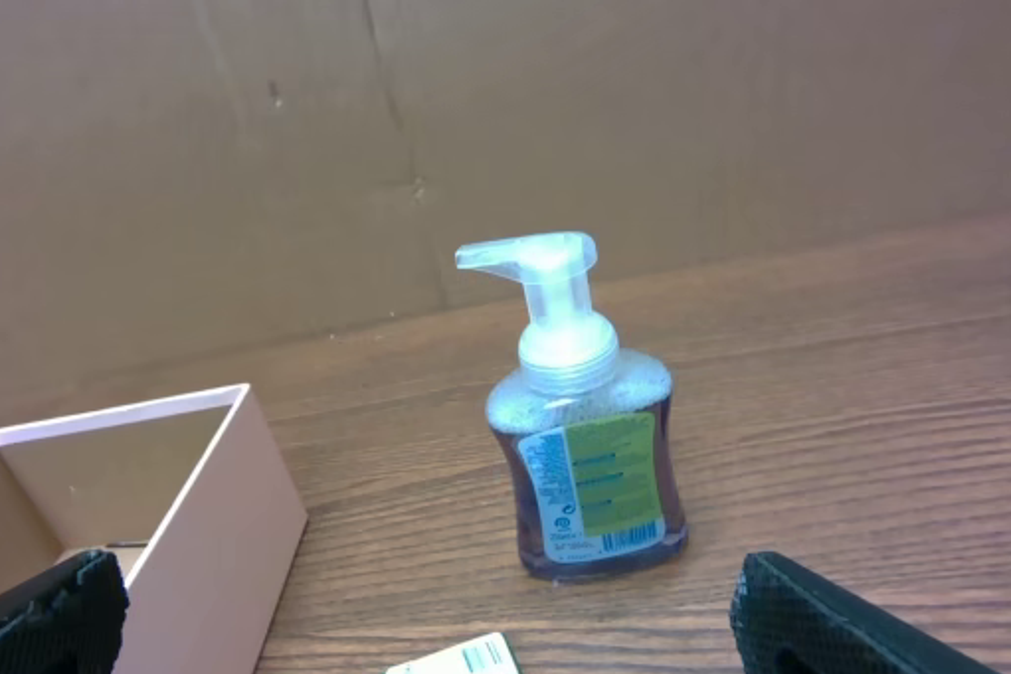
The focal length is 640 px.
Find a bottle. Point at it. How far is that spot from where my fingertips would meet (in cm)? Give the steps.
Where the fingertips would meet: pixel (418, 588), depth ≈ 9.5 cm
Bottle: pixel (580, 404), depth ≈ 26.9 cm
Forward = object depth - fingertip depth = 26.9 - 9.5 = 17.4 cm
Right of the fingertips ≈ 6.8 cm
Down from the fingertips ≈ -1.3 cm
Total distance = √(forward² + right² + down²) = √(17.4² + 6.8² + (-1.3)²) = 18.7 cm
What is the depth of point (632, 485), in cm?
28.5
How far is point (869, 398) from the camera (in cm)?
37.4
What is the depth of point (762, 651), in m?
0.09
